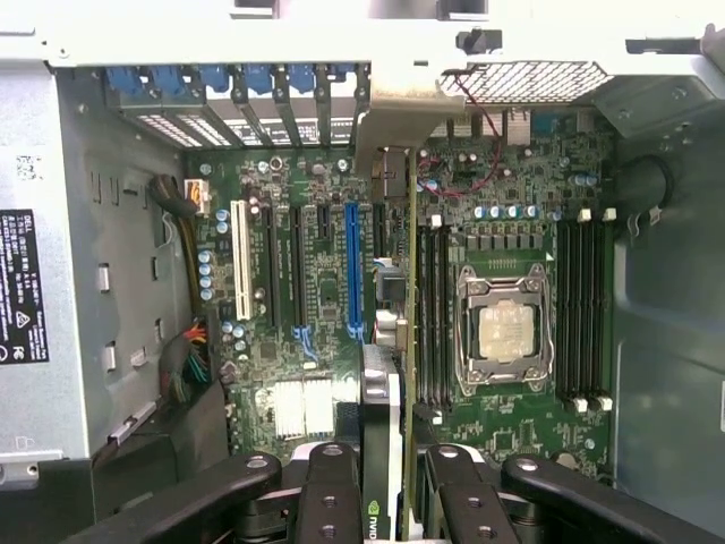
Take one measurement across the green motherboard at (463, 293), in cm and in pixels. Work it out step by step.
True span ≈ 31.5 cm
Edge pixels: (202, 290), (609, 295)
Apparent span = √((609 - 202)² + (295 - 290)²) = 407 px
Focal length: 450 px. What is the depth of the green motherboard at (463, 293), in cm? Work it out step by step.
Distance from the camera = focal length × true span / apparent span = 450 × 31.5 / 407 = 34.8 cm
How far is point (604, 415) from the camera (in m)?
0.36
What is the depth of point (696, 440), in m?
0.28
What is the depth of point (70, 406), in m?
0.19
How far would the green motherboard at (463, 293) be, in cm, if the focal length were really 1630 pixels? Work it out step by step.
Distance from the camera = focal length × true span / apparent span = 1630 × 31.5 / 407 = 126.2 cm
